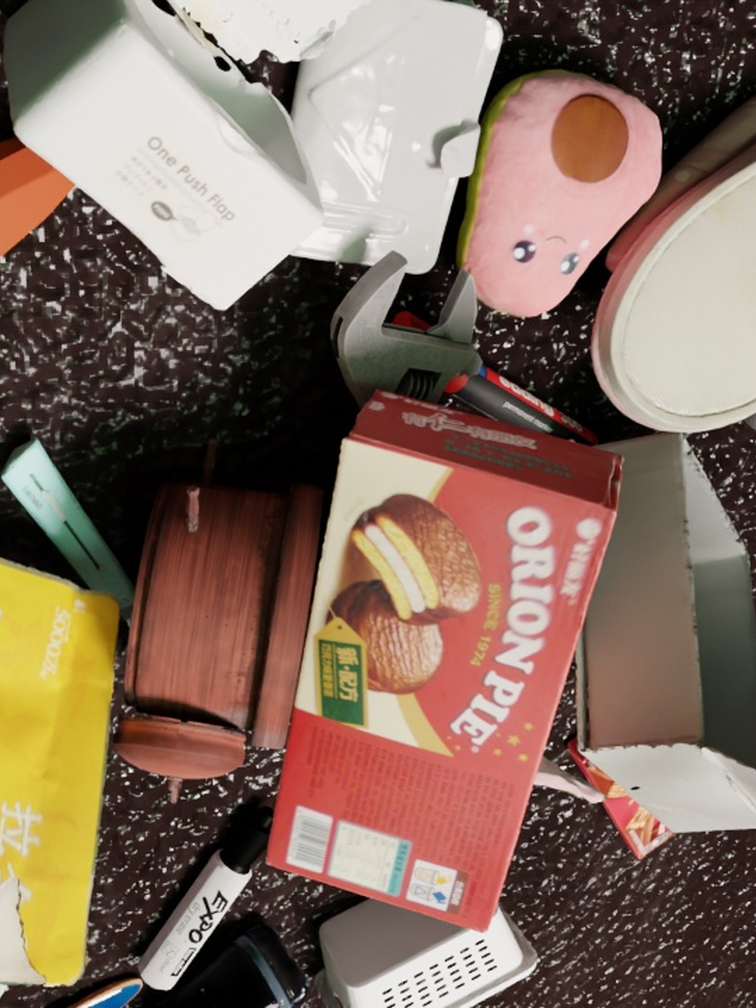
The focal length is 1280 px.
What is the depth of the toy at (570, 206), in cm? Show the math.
Opposite edges: (542, 71), (542, 316)
Actual span across the view ≈ 10.9 cm
Span in pixels = 316 - 71 = 245 px
Distance from the camera = focal length * actual span / span in pixels = 1280 * 10.9 / 245 = 56.9 cm
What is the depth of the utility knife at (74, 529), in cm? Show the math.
Opposite edges: (14, 449), (128, 620)
Actual span across the view ≈ 9.4 cm
Span in pixels = sqrt((128 - 14)^2 + (620 - 449)^2) = 206 px
Distance from the camera = focal length * actual span / span in pixels = 1280 * 9.4 / 206 = 58.4 cm
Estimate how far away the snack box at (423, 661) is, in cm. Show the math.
Opposite edges: (494, 422), (364, 897)
Actual span across the view ≈ 22.2 cm
Span in pixels = sqrt((494 - 364)^2 + (897 - 422)^2) = 492 px
Distance from the camera = focal length * actual span / span in pixels = 1280 * 22.2 / 492 = 57.8 cm
